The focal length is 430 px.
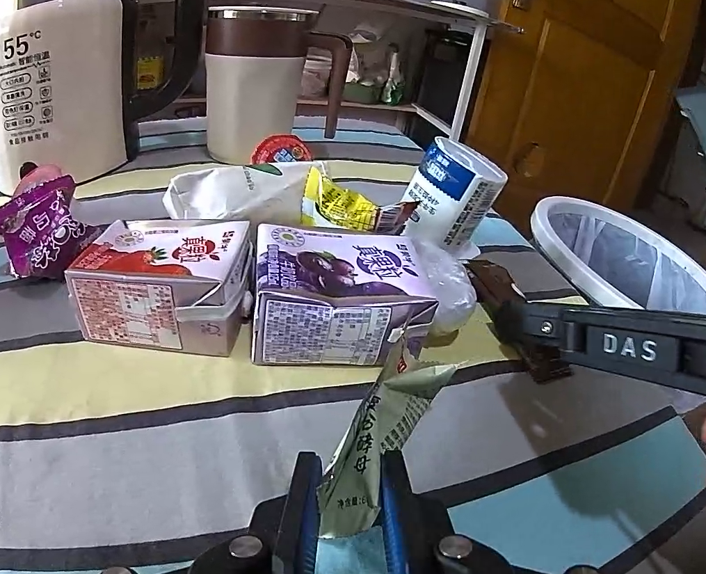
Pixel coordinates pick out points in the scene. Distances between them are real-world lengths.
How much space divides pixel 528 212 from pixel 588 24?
71.1 centimetres

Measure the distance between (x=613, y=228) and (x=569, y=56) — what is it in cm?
99.6

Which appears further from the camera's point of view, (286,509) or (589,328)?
(589,328)

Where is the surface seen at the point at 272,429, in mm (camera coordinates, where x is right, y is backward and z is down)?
(-29, -143, 50)

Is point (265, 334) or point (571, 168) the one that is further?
point (571, 168)

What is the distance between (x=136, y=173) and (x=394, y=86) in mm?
1089

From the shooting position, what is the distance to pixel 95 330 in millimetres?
160

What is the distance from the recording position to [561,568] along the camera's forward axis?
0.110 meters

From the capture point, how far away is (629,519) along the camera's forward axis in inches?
4.99

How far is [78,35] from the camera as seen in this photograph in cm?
23.2

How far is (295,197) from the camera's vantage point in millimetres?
224

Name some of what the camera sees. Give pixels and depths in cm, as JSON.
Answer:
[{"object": "striped tablecloth", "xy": [10, 416], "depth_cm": 12.3}, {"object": "cream electric kettle", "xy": [59, 89], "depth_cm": 24.5}]

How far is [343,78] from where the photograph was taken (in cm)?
32.3

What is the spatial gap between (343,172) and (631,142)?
1.473m

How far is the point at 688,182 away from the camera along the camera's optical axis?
2.553 metres

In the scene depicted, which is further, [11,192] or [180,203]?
[11,192]

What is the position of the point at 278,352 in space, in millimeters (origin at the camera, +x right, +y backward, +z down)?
(-29, -162, 25)

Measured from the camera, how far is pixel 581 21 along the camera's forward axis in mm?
994
